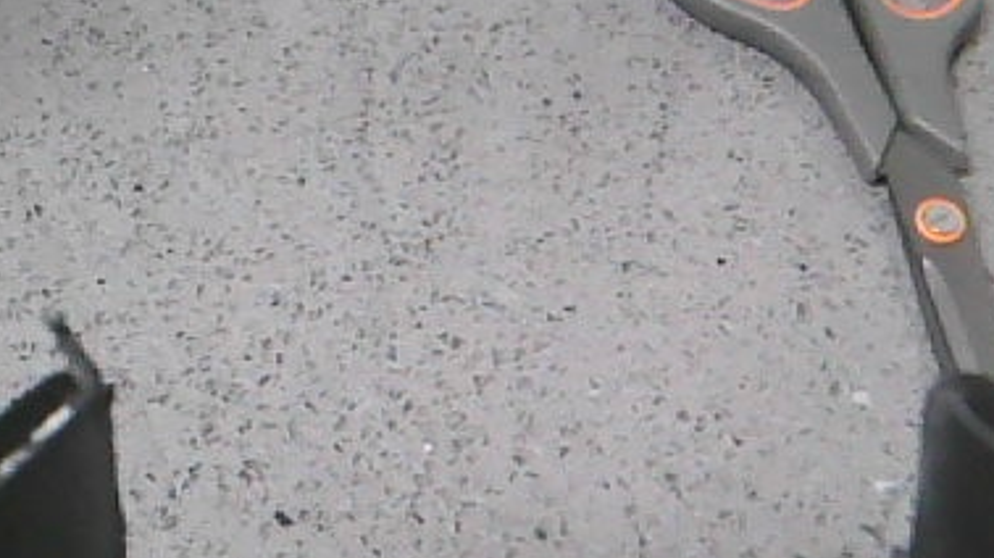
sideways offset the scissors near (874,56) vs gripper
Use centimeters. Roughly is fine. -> 8 to the right
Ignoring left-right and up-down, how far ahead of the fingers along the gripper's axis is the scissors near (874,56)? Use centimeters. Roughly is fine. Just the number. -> 19
